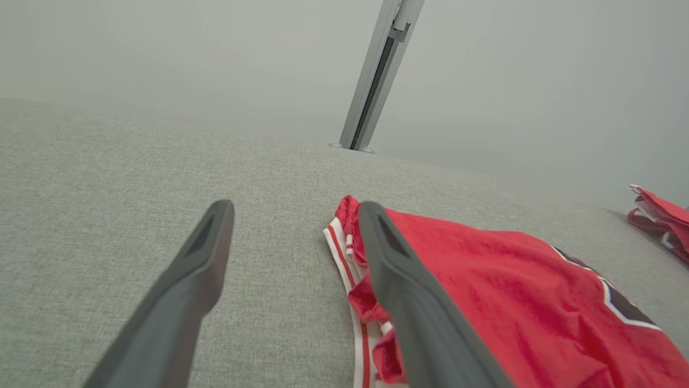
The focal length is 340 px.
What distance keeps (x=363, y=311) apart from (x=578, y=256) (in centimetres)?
26.3

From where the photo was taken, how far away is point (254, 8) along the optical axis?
564 mm

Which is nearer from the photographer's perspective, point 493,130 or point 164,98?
point 164,98

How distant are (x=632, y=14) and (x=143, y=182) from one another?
929 millimetres

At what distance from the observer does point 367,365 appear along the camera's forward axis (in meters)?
0.18

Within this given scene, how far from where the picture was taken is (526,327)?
0.609 ft

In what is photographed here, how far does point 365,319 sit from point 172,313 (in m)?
0.14

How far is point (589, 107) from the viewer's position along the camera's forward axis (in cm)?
80.6

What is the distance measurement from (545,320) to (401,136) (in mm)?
611

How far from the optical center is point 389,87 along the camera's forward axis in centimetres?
70.2

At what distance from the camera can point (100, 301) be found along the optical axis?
0.17m

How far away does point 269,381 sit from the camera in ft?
0.53

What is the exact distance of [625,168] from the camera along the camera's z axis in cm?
92.9

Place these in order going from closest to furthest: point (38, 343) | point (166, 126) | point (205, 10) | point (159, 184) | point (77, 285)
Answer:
point (38, 343) < point (77, 285) < point (159, 184) < point (166, 126) < point (205, 10)

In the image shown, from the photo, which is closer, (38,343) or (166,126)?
(38,343)

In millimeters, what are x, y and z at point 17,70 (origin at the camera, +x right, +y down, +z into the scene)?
(-601, -229, 534)

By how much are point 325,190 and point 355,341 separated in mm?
156

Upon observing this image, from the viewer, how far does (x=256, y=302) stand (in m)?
0.19

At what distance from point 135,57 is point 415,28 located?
526mm

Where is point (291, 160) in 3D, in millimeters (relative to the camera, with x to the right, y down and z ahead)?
(-57, -38, 364)

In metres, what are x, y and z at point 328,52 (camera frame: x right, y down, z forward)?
(-0.029, -0.272, 0.632)

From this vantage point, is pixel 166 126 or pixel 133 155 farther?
pixel 166 126

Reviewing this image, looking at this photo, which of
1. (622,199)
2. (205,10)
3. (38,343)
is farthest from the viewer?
(622,199)
